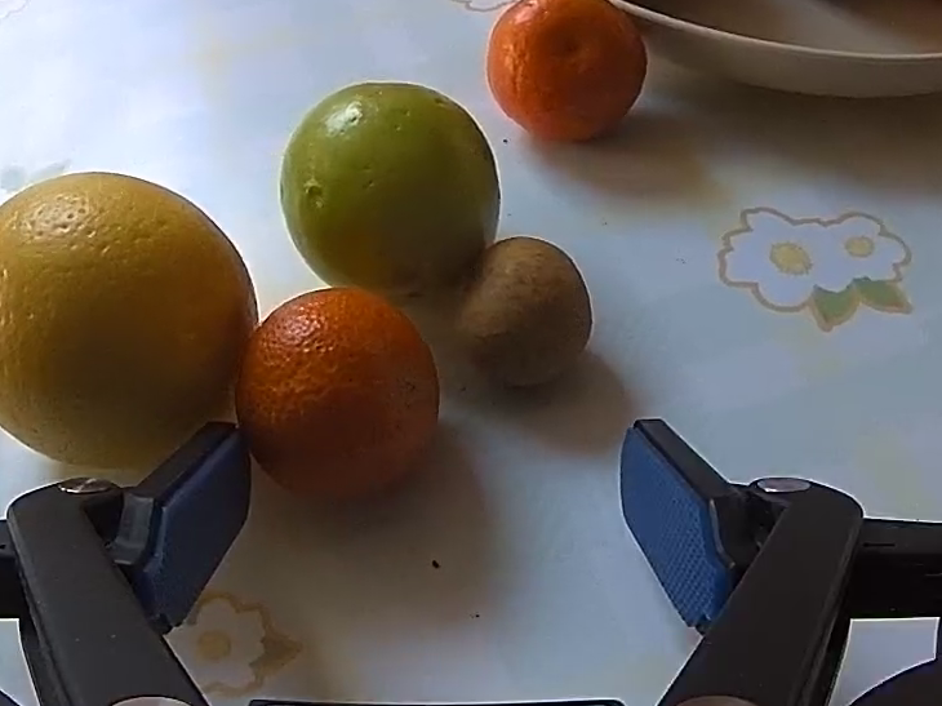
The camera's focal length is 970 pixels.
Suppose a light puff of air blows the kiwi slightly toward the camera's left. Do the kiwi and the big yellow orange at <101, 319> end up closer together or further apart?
Closer together.
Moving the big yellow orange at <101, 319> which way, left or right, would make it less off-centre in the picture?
Right.
